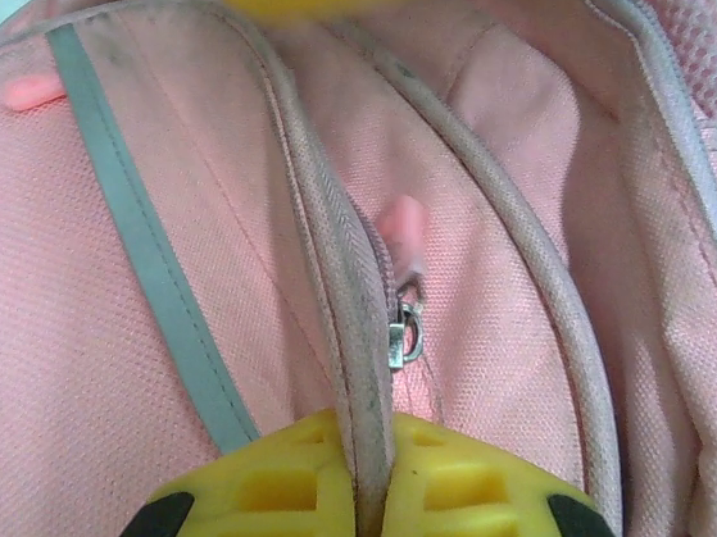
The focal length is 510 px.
the depth at the bag at <94, 331> in metres? Just the number. -> 0.125
How far away from the viewer does the spot at pixel <621, 204> sit in metres? Just the number. -> 0.111
Estimate the camera's range to the spot at pixel <126, 198>. Give it in metres. Just the number. -> 0.133
Find the distance between the spot at pixel <523, 385> and the camera. Give it in metres. Just the number. -> 0.104
